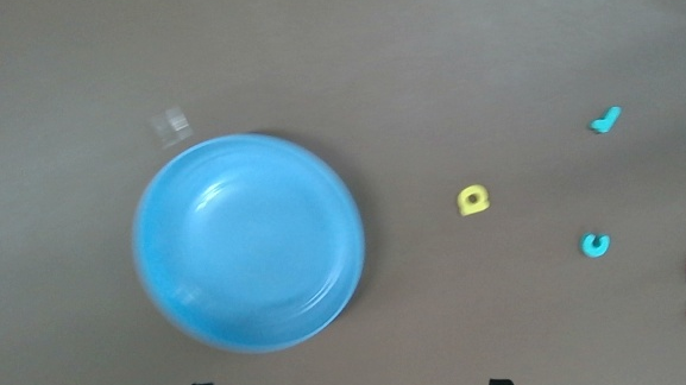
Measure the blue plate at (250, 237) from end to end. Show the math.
Real size ≈ 19.9 cm
Endpoints: (133, 243), (363, 243)
Size in the image = 363 - 133 = 230 px
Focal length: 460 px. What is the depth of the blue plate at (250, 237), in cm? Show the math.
Depth = focal length × real size / size in the image = 460 × 19.9 / 230 = 39.8 cm
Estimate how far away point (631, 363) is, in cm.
47.9
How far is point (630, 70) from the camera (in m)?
0.413
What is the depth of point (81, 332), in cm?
44.0
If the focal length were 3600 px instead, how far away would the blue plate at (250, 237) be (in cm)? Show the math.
Depth = focal length × real size / size in the image = 3600 × 19.9 / 230 = 311.5 cm
